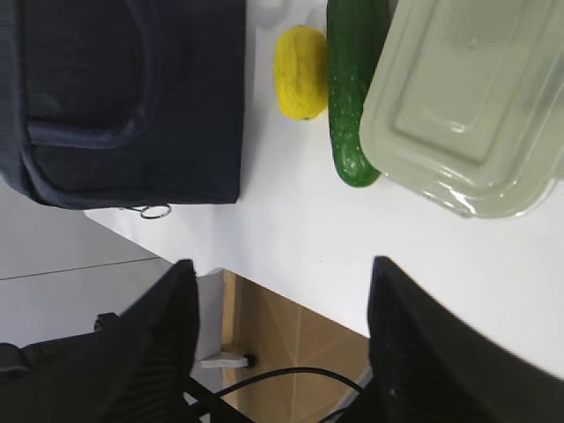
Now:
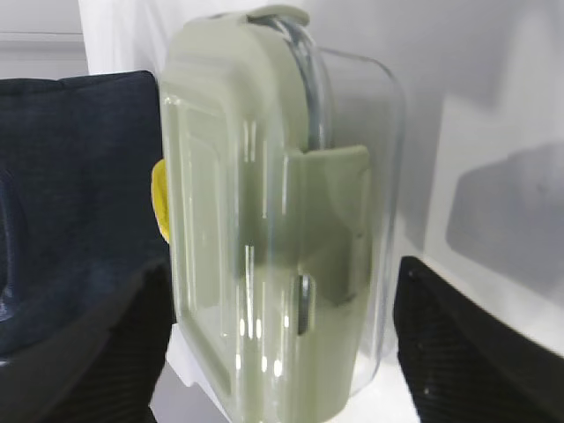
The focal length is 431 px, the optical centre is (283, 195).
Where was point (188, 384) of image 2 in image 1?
[203, 273]
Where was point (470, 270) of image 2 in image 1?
out of view
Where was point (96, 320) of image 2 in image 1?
on the gripper
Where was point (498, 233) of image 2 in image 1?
out of view
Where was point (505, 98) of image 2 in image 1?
out of view
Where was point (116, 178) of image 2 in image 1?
[209, 47]
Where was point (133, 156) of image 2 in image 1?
[223, 31]
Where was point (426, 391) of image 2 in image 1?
on the gripper
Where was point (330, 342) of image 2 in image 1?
out of view
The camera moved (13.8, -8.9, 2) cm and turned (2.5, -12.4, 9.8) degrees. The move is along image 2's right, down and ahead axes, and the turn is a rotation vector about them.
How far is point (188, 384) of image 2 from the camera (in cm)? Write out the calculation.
Same point in image 1: (203, 273)
Lens distortion: small
Corrected for the turn = (203, 273) rotated by (-2.5, 12.4, -9.8) degrees = (312, 296)
Parallax in x = 312 - 188 = 124 px
Pixels from centre = 312 - 283 = 29 px
Depth = (focal length * move right - pixels from centre * move ahead) / parallax = (431 * 13.8 - 29 * 2) / 124 = (5947.8 - 58) / 124 = 5889.8 / 124 = 47.5 cm
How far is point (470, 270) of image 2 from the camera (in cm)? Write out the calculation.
Same point in image 1: out of view, so can't triangulate
Estimated depth ~ 13.0 cm
